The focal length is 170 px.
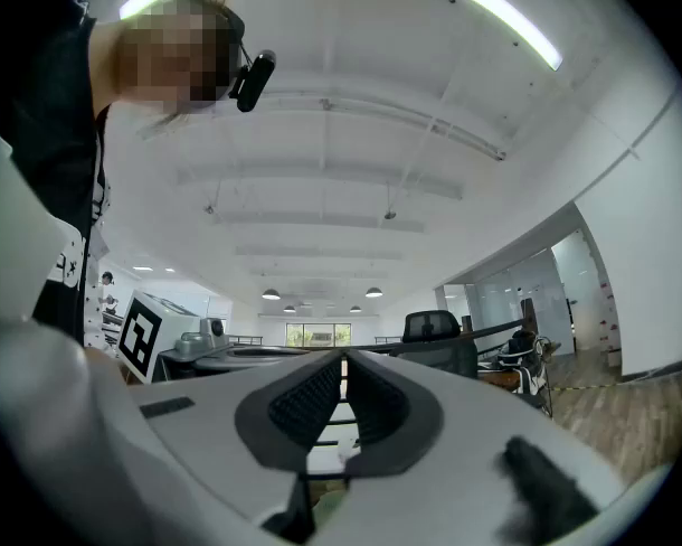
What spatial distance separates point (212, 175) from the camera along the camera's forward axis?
231.6cm

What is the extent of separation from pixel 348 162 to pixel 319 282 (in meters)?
4.744

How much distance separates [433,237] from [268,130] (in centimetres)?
420.8

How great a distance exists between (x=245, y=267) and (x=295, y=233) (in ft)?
8.607

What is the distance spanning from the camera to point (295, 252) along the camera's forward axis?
512.3 cm

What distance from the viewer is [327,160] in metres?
2.453

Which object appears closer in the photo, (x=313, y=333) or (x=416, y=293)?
(x=416, y=293)

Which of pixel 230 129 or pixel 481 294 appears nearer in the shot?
pixel 230 129

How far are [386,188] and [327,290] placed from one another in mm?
4602

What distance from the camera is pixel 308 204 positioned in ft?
11.329

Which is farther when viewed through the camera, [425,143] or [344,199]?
[344,199]

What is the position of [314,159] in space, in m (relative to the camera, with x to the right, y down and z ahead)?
(-0.442, -1.872, 2.420)

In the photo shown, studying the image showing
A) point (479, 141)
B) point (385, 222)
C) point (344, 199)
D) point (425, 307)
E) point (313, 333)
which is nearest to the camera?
point (479, 141)

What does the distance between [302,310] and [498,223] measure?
649.3 cm

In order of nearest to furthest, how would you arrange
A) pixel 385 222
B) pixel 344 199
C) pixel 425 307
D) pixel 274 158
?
pixel 274 158
pixel 344 199
pixel 385 222
pixel 425 307

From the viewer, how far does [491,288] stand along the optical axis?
389.3cm

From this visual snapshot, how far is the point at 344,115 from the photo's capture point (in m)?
1.602

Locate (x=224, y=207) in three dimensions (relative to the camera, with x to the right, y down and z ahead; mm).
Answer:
(-2707, -1492, 3264)

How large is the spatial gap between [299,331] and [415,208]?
588.1 cm

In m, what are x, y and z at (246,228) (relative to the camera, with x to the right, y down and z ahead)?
(-2.527, -1.166, 4.049)

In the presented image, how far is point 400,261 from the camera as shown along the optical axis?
5.646 m

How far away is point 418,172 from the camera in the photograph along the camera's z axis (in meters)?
2.586

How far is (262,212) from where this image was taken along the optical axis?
11.726 ft
